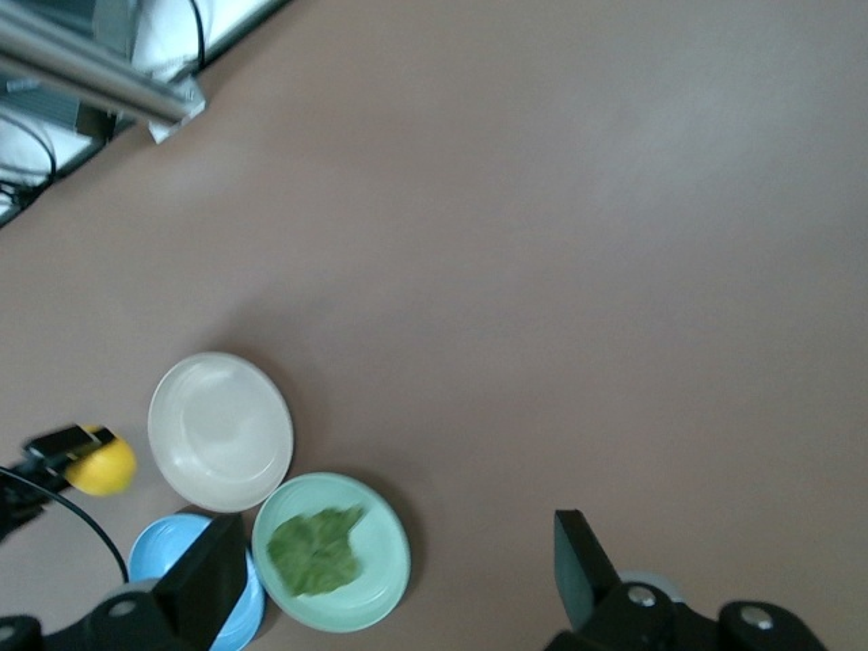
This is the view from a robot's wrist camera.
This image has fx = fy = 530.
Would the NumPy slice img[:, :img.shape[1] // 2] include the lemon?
yes
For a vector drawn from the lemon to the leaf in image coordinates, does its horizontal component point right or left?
right
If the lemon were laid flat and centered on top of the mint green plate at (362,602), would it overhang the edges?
no
